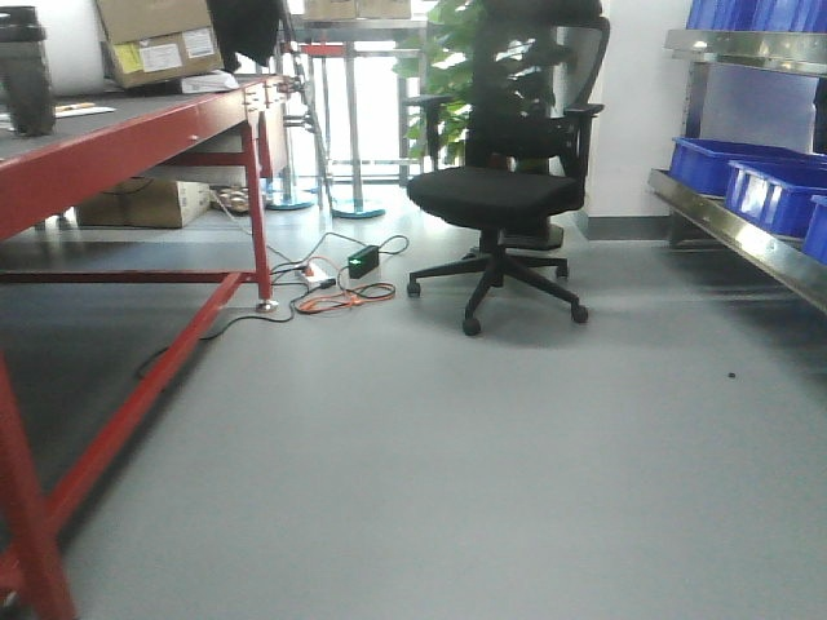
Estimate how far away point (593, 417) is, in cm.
169.1
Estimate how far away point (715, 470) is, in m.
1.469
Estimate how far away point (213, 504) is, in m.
1.407
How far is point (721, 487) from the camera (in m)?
1.428
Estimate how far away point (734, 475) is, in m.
1.451
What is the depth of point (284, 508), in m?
1.400
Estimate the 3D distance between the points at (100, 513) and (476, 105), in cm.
182.7
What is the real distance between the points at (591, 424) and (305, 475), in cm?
74.1
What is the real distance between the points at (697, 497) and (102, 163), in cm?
138.4
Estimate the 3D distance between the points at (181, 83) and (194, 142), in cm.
31.3
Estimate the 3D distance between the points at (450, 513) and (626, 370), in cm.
83.5
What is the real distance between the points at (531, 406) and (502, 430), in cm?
14.4
